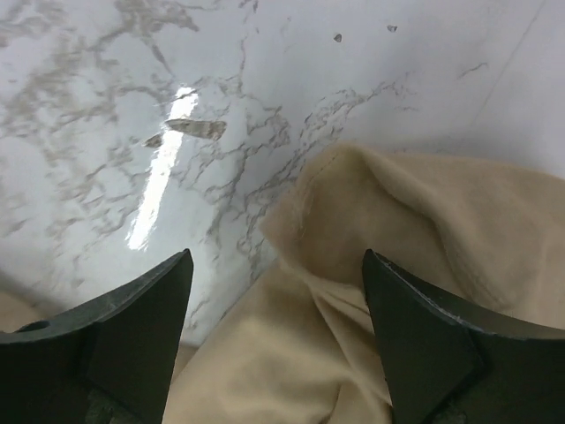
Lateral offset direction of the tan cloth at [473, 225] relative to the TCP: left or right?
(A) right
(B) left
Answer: A
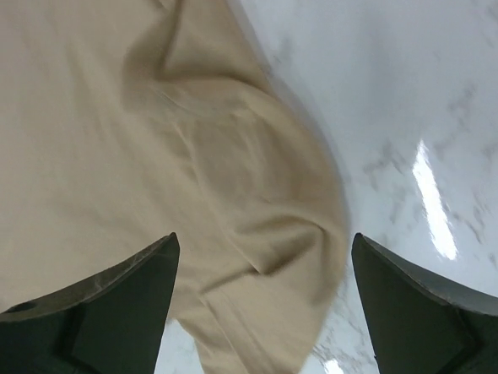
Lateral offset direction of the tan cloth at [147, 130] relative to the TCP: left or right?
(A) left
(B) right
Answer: A
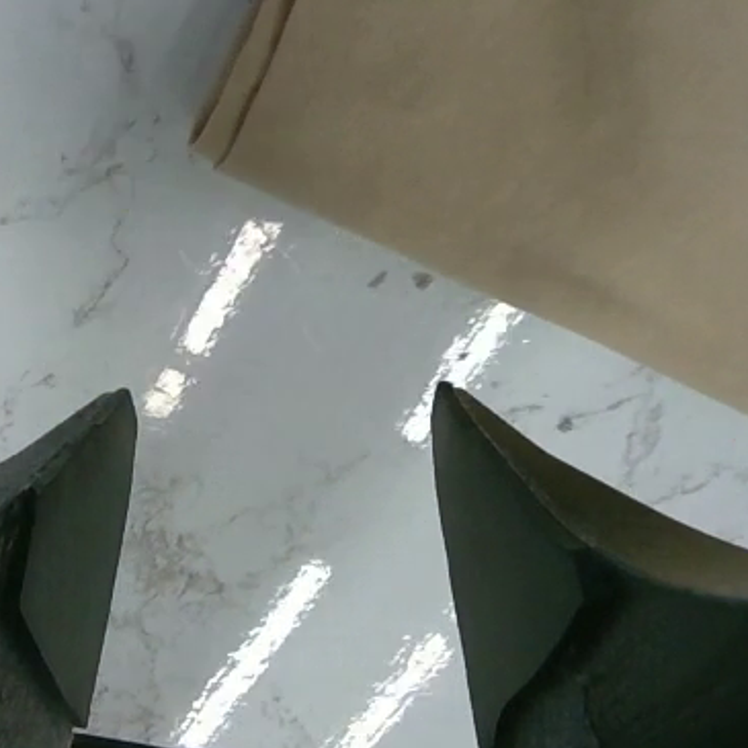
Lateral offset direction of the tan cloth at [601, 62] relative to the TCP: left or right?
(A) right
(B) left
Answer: A
